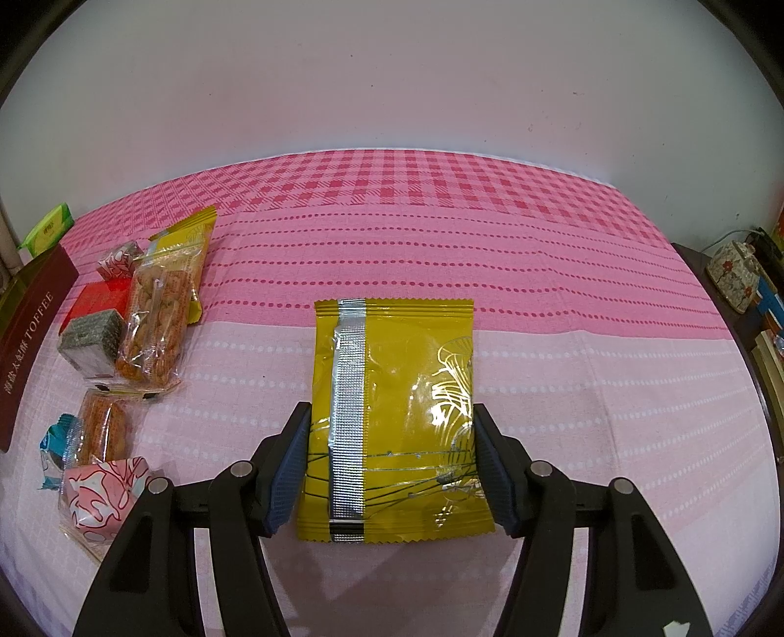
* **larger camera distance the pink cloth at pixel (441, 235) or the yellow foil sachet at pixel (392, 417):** pink cloth
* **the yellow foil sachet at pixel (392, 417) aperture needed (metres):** 0.057
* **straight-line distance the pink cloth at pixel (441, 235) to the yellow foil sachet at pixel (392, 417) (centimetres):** 14.8
